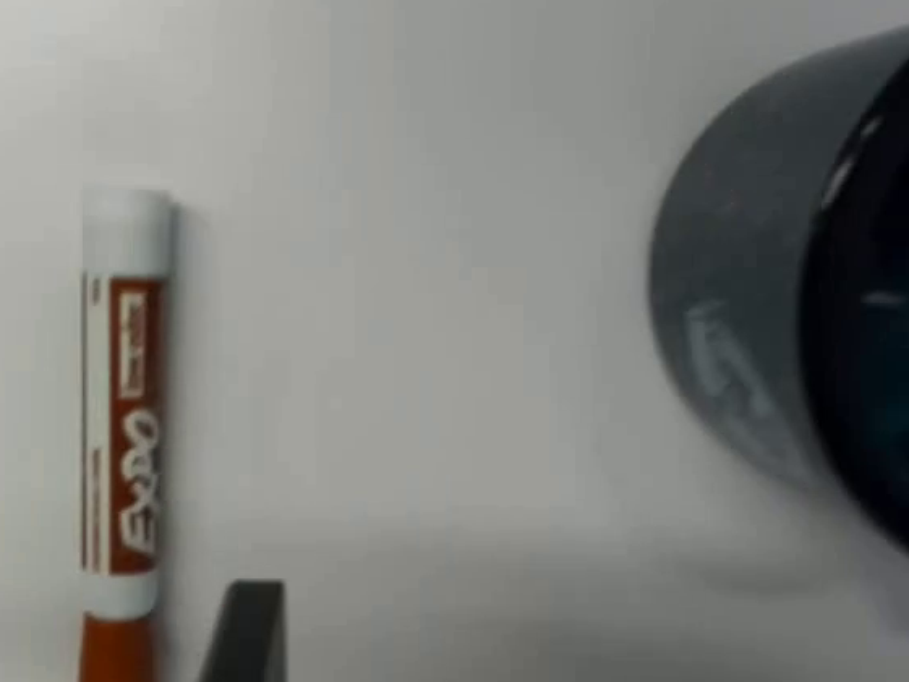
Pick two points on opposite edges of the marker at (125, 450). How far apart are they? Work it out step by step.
True size ≈ 1.6 cm
Edges: (83, 449), (161, 451)
Size in pixels = √((161 - 83)² + (451 - 449)²) = 78 px
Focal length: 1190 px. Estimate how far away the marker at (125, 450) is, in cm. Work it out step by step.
Distance = focal length × true size / size in pixels = 1190 × 1.6 / 78 = 24.4 cm
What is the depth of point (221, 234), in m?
0.261
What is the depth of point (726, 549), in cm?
28.9
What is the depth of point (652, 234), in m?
0.270
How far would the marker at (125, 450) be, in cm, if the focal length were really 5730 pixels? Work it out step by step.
Distance = focal length × true size / size in pixels = 5730 × 1.6 / 78 = 117.5 cm
